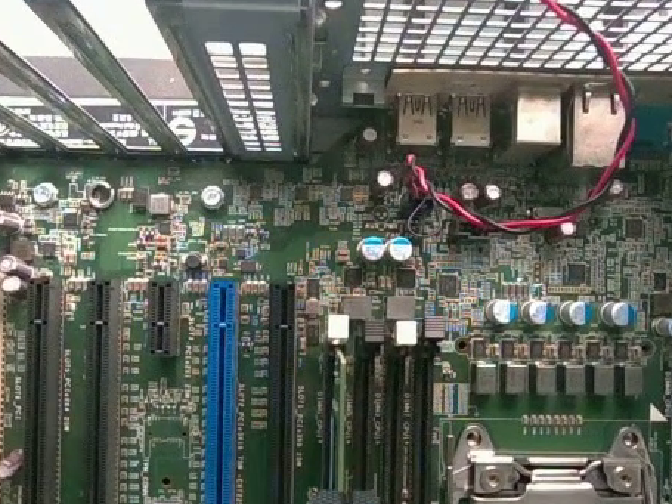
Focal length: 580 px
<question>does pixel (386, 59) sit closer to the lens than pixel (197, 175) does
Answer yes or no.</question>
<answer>yes</answer>
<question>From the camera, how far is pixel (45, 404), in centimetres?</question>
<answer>about 18.7 cm</answer>
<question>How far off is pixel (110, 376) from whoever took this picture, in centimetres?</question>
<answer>about 19.3 cm</answer>
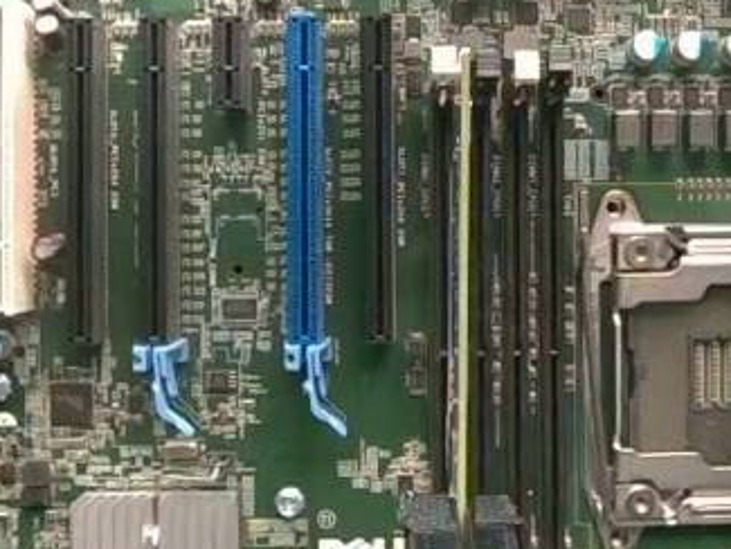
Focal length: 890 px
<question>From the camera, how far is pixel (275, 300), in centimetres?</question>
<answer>about 25.5 cm</answer>
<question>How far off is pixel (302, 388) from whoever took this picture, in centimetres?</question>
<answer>about 25.4 cm</answer>
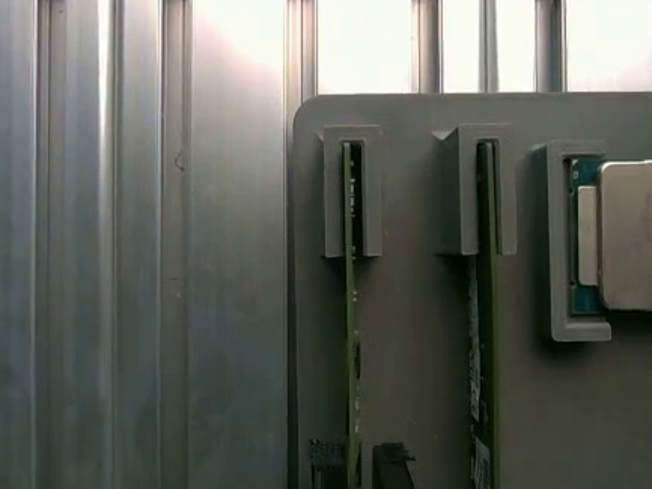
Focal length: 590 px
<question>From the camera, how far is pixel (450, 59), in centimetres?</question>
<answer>about 18.8 cm</answer>
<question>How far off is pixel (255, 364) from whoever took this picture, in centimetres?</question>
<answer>about 18.6 cm</answer>
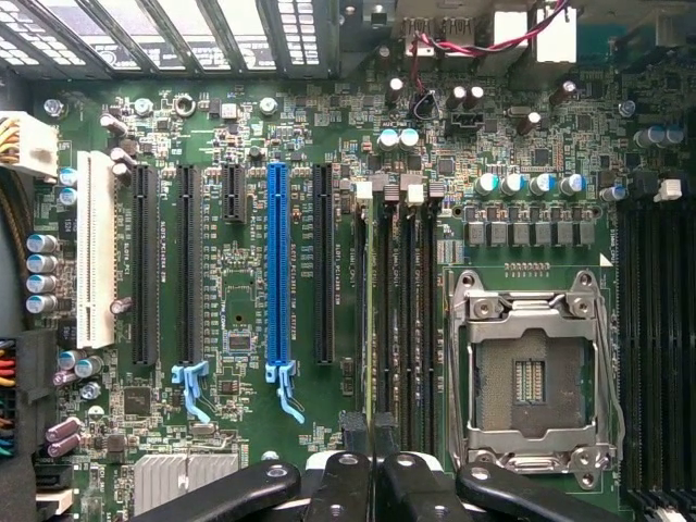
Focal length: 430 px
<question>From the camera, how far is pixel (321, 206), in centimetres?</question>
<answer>about 19.4 cm</answer>
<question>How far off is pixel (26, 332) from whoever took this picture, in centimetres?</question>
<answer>about 18.3 cm</answer>
